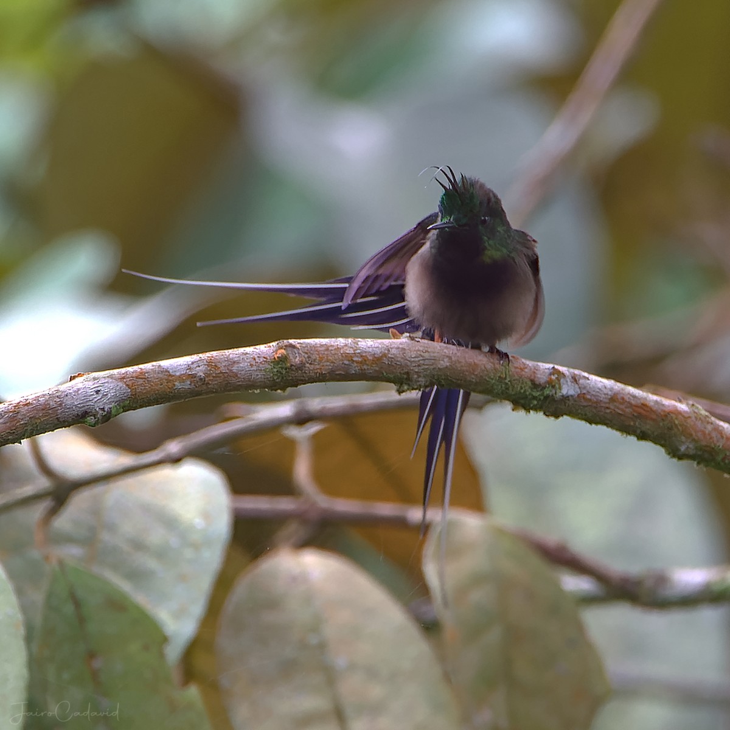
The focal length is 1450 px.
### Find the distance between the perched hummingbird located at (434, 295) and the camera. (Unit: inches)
11.7 inches

